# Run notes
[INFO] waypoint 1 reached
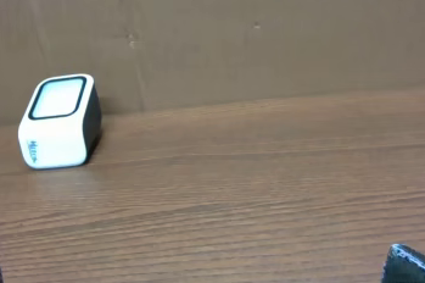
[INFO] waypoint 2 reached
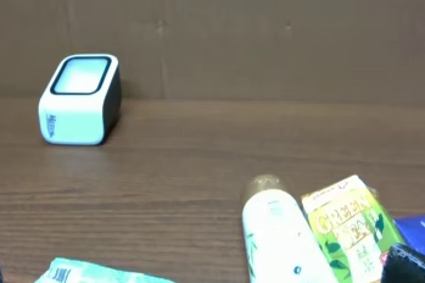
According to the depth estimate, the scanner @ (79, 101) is 51.3 centimeters from the camera.
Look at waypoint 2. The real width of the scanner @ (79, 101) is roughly 11.2 centimeters.
